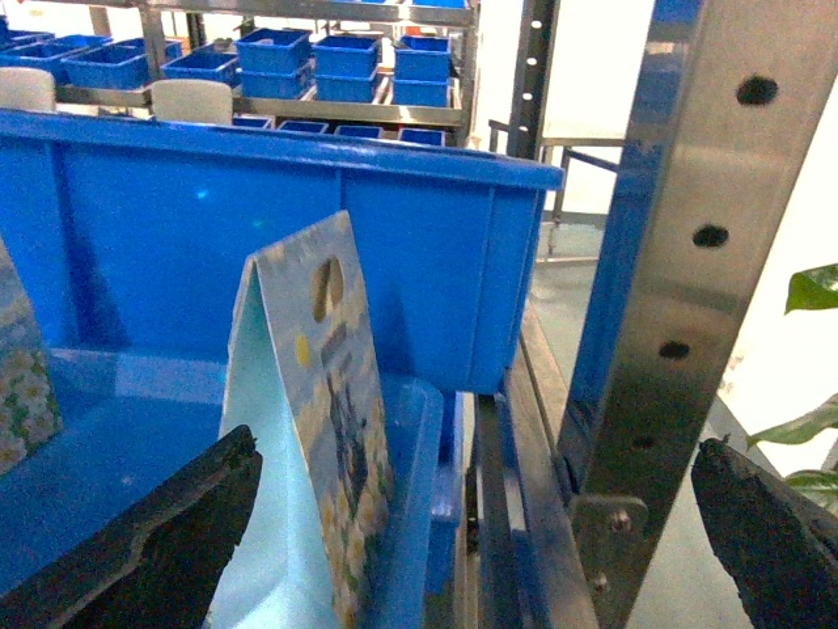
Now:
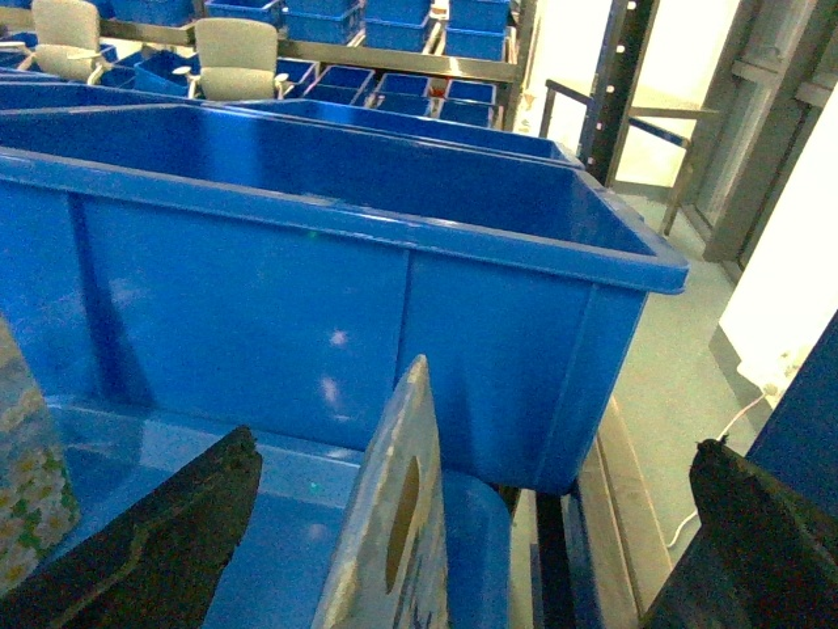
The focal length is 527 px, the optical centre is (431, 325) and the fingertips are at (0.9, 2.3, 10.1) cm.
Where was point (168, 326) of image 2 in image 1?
[138, 262]
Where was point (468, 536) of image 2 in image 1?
[408, 424]
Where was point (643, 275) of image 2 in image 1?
[528, 176]
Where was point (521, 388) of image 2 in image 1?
[445, 289]
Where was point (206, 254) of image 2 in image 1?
[169, 191]
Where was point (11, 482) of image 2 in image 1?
[4, 375]
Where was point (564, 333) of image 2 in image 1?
[475, 237]
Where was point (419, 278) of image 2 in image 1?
[352, 199]
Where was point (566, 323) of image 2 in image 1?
[475, 228]
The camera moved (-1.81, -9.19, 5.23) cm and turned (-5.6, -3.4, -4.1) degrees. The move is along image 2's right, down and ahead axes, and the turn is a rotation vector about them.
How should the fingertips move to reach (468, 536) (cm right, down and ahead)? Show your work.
In image 1: (408, 424)
Lens distortion: small
Without the rotation = (408, 424) rotated by (5.6, 3.4, 4.1) degrees = (434, 371)
Parallax in y = 371 - 536 = -165 px
Pixels from centre = 371 - 325 = 46 px
Depth = (focal length · move down - pixels from centre · move ahead) / parallax = (527 · (-9.19) - 46 · 5.23) / (-165) = (-4843.13 - 240.58) / (-165) = -5083.71 / (-165) = 30.8 cm
Right of the camera = (x - centre x) · depth / focal length = (468 - 431) · 30.8 / 527 = 2.2 cm
Down from the camera = (y - centre y) · depth / focal length = (536 - 325) · 30.8 / 527 = 12.3 cm
Offset = (right, down, depth) - fingertips = (2.2, 12.3, 30.8) - (0.9, 2.3, 10.1) = (1.3, 10.0, 20.7) cm
If I closed now, would that point be between the fingertips? no
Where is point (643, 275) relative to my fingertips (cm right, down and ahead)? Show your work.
In image 1: (528, 176)
Lens distortion: small
Without the rotation = (528, 176) rotated by (5.6, 3.4, 4.1) degrees = (577, 125)
Parallax in y = 125 - 275 = -150 px
Pixels from centre = 125 - 325 = -200 px
Depth = (focal length · move down - pixels from centre · move ahead) / parallax = (527 · (-9.19) - (-200) · 5.23) / (-150) = (-4843.13 - (-1046)) / (-150) = -3797.13 / (-150) = 25.3 cm
Right of the camera = (x - centre x) · depth / focal length = (643 - 431) · 25.3 / 527 = 10.2 cm
Down from the camera = (y - centre y) · depth / focal length = (275 - 325) · 25.3 / 527 = -2.4 cm
Offset = (right, down, depth) - fingertips = (10.2, -2.4, 25.3) - (0.9, 2.3, 10.1) = (9.3, -4.7, 15.2) cm
If I closed now, would that point be between the fingertips? no
